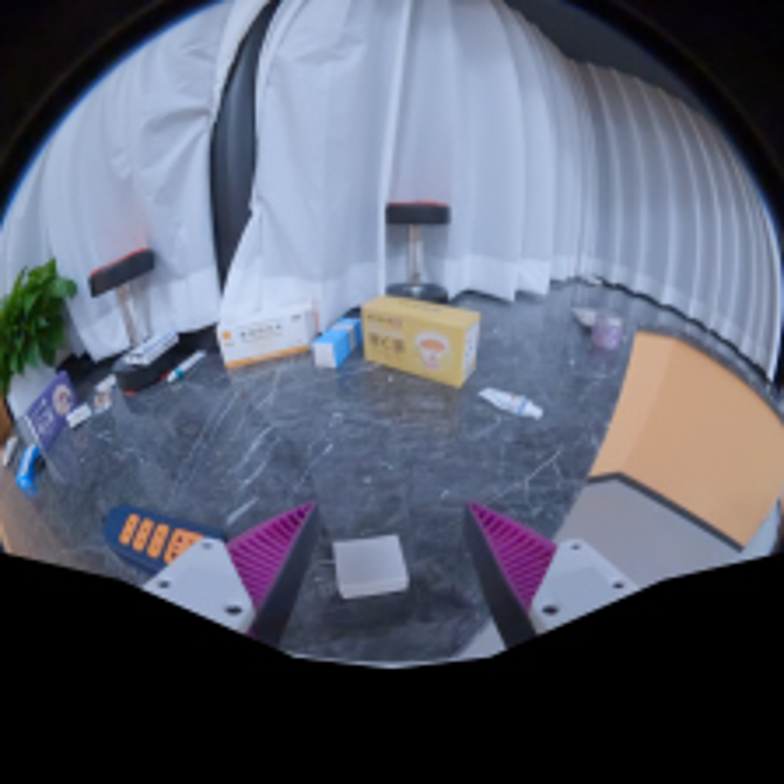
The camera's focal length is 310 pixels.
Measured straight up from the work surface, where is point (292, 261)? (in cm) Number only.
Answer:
16.3
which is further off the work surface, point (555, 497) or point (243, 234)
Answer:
point (243, 234)
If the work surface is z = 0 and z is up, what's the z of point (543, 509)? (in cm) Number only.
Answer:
0.0
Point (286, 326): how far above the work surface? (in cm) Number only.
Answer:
5.4
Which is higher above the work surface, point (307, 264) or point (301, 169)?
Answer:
point (301, 169)
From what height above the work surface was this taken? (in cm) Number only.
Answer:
24.8
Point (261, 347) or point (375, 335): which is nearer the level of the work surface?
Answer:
point (261, 347)
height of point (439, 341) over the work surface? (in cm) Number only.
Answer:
6.7
